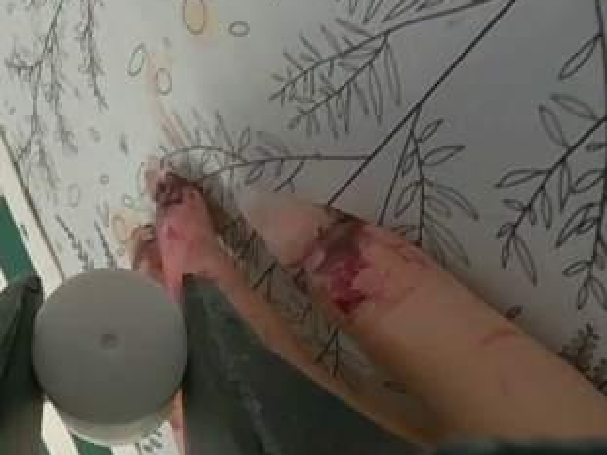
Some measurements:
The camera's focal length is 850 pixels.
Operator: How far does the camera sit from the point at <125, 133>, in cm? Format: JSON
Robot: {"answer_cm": 21.1}
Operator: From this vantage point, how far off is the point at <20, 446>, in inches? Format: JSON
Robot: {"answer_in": 3.7}
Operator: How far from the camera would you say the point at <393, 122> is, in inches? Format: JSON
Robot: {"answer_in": 5.6}
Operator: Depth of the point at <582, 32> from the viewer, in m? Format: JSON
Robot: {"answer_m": 0.113}
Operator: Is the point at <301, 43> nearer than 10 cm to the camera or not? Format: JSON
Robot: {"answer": false}
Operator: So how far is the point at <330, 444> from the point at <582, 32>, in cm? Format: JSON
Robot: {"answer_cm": 6.4}
